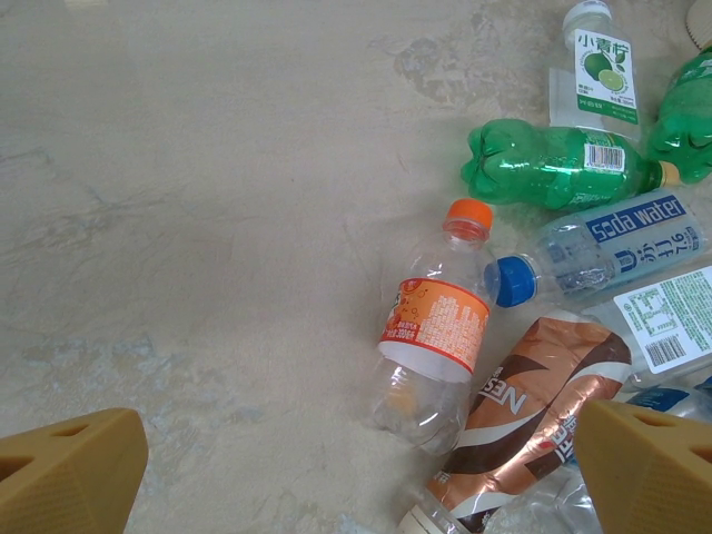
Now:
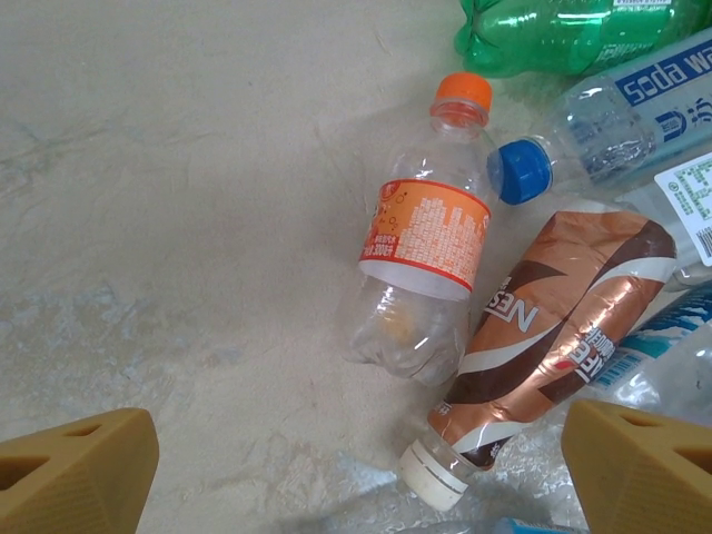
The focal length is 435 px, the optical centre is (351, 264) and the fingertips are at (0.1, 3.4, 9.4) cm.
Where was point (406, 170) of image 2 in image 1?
[421, 270]
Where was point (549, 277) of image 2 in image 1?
[534, 370]
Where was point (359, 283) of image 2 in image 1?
[376, 360]
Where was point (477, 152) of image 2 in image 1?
[479, 262]
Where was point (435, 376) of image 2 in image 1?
[440, 447]
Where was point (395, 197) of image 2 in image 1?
[417, 292]
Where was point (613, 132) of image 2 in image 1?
[584, 261]
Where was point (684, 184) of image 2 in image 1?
[635, 306]
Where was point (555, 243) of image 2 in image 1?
[539, 342]
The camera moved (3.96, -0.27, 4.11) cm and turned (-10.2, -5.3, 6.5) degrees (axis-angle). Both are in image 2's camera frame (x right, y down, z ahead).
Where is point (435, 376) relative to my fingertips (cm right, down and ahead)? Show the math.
Match in image 1: (440, 447)
Lens distortion: small
With the camera's turn undone = (440, 447) rotated by (10.2, 5.3, -6.5) degrees = (492, 352)
Shift in x = 492 - 435 = 57 px
Pixels from centre = 492 - 351 = 141 px
Depth = (focal length · move right - pixels from centre · move ahead) / shift = (435 · 3.96 - 141 · 4.11) / 57 = (1722.6 - 579.51) / 57 = 1143.09 / 57 = 20.1 cm
Right of the camera = (x - centre x) · depth / focal length = (435 - 351) · 20.1 / 435 = 3.9 cm
Down from the camera = (y - centre y) · depth / focal length = (376 - 264) · 20.1 / 435 = 5.2 cm
From the fingertips = (right, down, depth) - fingertips = (3.9, 5.2, 20.1) - (0.1, 3.4, 9.4) = (3.8, 1.8, 10.7) cm
Between the fingers? no
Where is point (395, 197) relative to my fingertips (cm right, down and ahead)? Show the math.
Match in image 1: (417, 292)
Lens distortion: small
With the camera's turn undone = (417, 292) rotated by (10.2, 5.3, -6.5) degrees = (458, 204)
Shift in x = 458 - 395 = 63 px
Pixels from centre = 458 - 351 = 107 px
Depth = (focal length · move right - pixels from centre · move ahead) / shift = (435 · 3.96 - 107 · 4.11) / 63 = (1722.6 - 439.77) / 63 = 1282.83 / 63 = 20.4 cm
Right of the camera = (x - centre x) · depth / focal length = (395 - 351) · 20.4 / 435 = 2.1 cm
Down from the camera = (y - centre y) · depth / focal length = (197 - 264) · 20.4 / 435 = -3.1 cm
From the fingertips = (right, down, depth) - fingertips = (2.1, -3.1, 20.4) - (0.1, 3.4, 9.4) = (2.0, -6.5, 11.0) cm
Between the fingers? no
